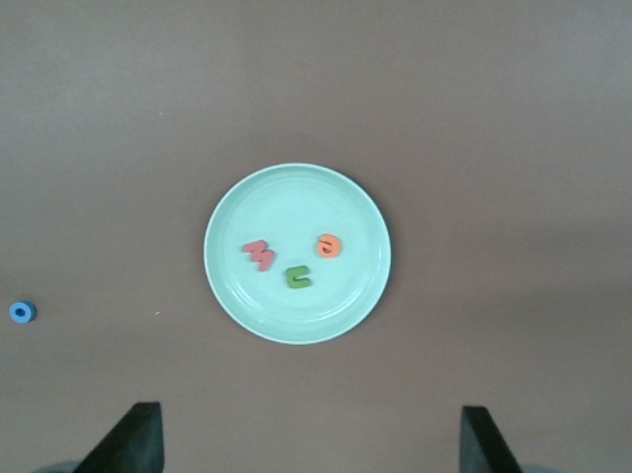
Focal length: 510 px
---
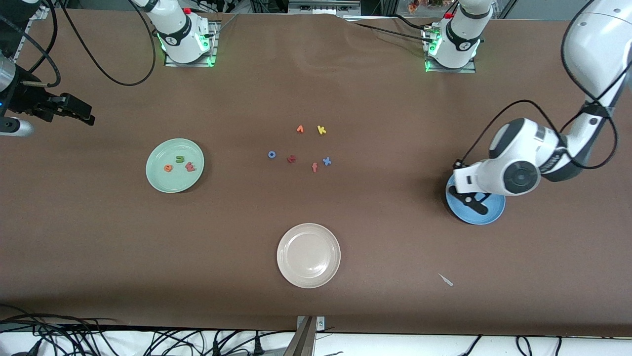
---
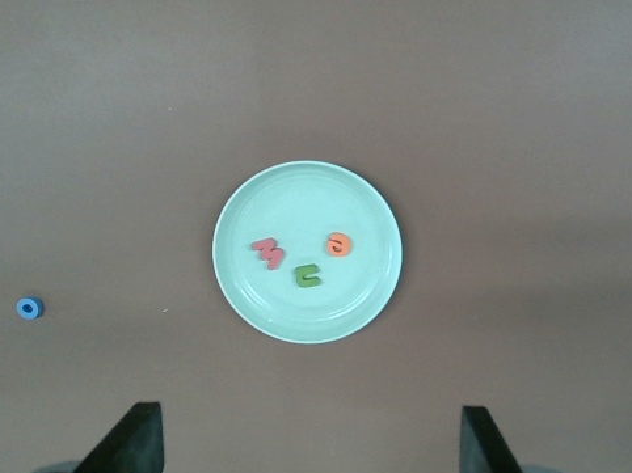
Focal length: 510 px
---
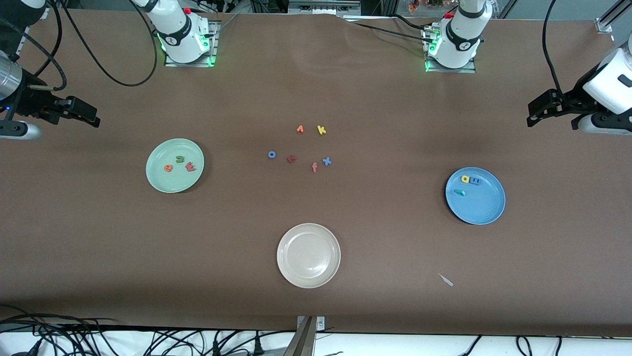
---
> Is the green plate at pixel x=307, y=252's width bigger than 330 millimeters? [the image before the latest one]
No
